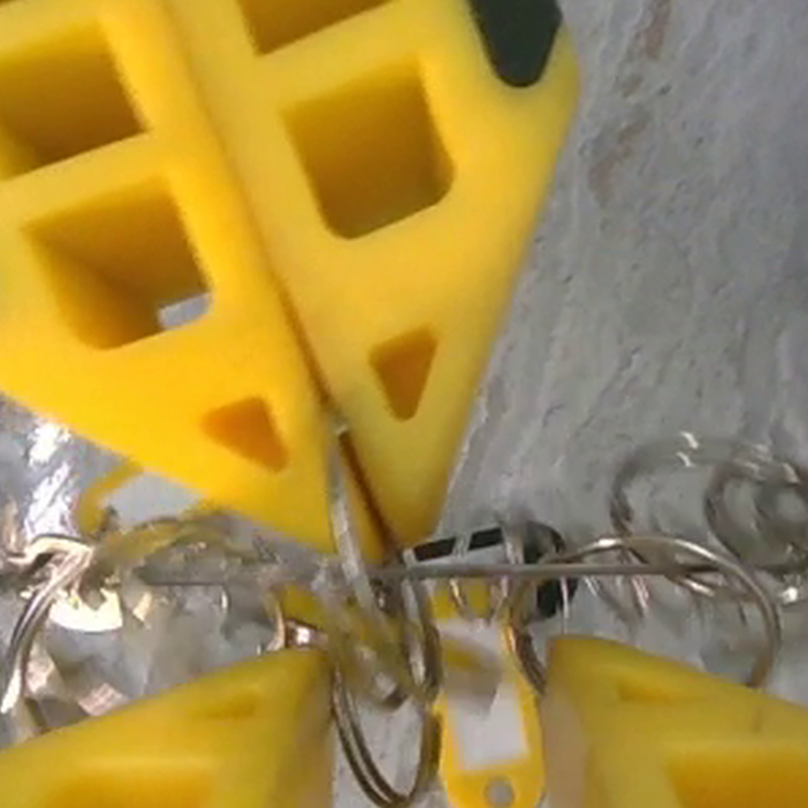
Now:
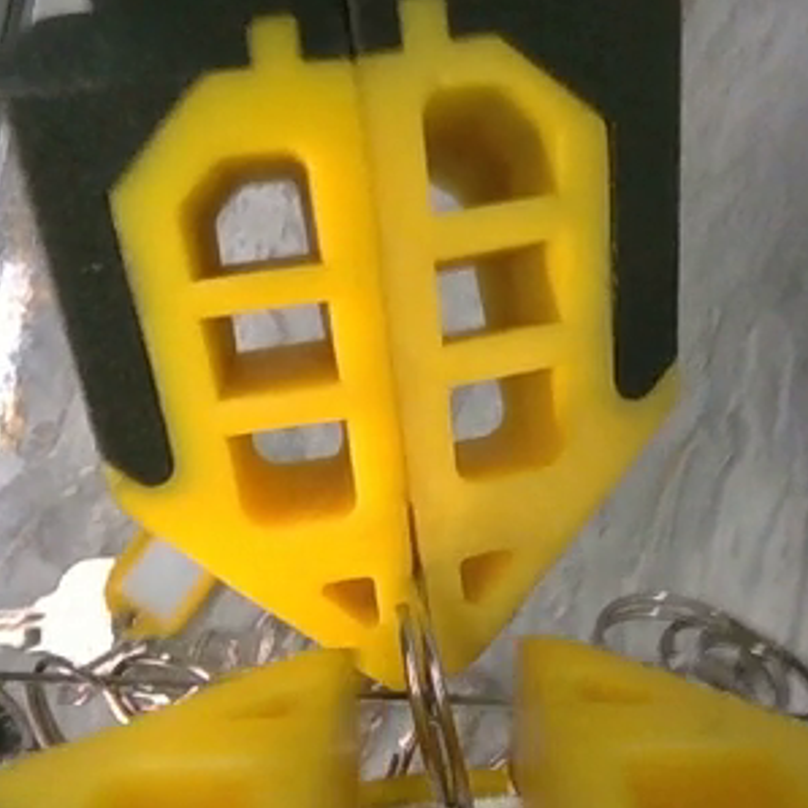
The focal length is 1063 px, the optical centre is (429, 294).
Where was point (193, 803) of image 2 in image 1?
on the gripper
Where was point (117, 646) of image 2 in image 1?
hidden
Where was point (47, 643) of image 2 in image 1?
hidden
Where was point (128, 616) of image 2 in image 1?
hidden
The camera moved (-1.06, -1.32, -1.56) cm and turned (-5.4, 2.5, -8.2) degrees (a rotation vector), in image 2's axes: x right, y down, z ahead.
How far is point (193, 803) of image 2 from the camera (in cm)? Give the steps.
Match in image 1: it moves with the camera, so can't triangulate
Depth by eye ≈ 7.3 cm
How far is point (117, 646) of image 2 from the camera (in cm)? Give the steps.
Match in image 1: hidden, so can't triangulate
Depth by eye ≈ 23.9 cm
